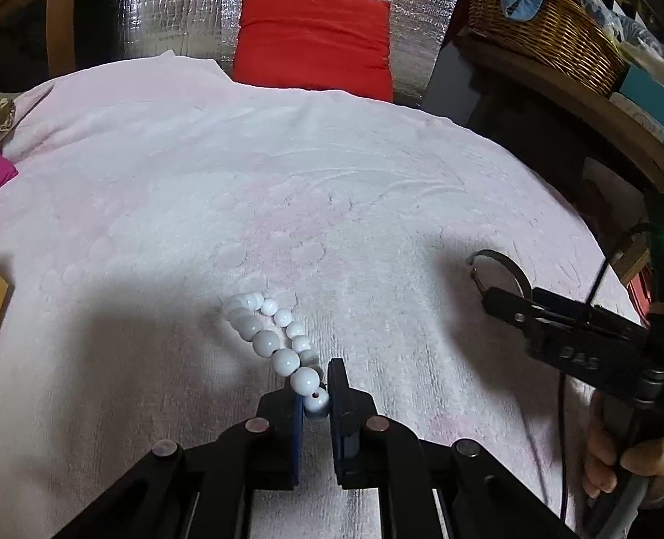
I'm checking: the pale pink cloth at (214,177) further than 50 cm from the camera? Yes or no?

no

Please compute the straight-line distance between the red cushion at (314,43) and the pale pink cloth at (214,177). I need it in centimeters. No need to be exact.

approx. 59 cm

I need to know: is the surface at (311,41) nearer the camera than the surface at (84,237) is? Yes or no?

no

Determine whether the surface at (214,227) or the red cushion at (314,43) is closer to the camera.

the surface at (214,227)

